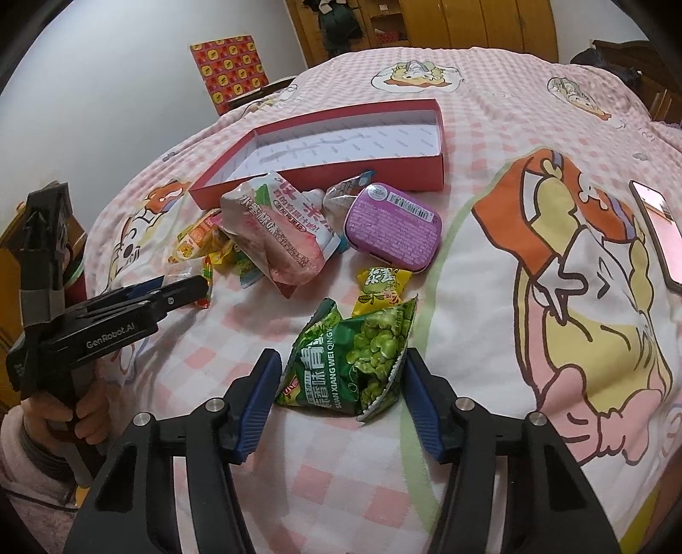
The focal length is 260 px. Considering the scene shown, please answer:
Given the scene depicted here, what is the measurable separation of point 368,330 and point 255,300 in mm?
97

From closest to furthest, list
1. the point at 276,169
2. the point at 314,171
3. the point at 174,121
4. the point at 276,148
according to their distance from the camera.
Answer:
the point at 314,171 → the point at 276,169 → the point at 276,148 → the point at 174,121

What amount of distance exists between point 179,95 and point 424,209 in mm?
2163

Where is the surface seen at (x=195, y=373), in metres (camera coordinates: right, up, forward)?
(-0.088, -0.052, 0.133)

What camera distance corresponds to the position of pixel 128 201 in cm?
41.2

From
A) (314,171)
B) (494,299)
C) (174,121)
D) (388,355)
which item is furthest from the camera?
(174,121)

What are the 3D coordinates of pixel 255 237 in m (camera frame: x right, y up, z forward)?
(-0.046, 0.026, 0.133)

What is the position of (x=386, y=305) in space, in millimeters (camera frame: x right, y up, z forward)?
(22, -10, 131)

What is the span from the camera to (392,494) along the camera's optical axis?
7.5 cm

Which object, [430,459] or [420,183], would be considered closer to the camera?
[430,459]

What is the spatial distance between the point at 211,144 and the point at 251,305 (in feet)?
1.660

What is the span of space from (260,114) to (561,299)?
778mm

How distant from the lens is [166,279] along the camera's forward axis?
0.188 m

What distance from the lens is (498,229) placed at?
151 mm

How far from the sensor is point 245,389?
84mm

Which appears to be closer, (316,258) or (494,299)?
(494,299)

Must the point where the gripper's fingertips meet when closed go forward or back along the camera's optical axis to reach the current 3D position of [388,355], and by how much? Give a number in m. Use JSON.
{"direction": "back", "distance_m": 0.030}

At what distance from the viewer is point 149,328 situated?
0.127 metres

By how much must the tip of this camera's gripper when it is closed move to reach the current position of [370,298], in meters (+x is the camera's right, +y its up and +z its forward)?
(0.014, 0.030, 0.007)

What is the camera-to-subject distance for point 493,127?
0.237 m

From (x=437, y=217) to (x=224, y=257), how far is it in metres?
0.171

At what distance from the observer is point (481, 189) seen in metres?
0.179

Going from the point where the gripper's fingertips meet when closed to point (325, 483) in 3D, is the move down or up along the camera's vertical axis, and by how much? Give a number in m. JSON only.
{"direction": "down", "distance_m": 0.043}

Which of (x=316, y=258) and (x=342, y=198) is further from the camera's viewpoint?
(x=342, y=198)

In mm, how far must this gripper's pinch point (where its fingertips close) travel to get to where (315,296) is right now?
49

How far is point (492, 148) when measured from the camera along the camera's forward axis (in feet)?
0.669

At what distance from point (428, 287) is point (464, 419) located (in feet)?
0.293
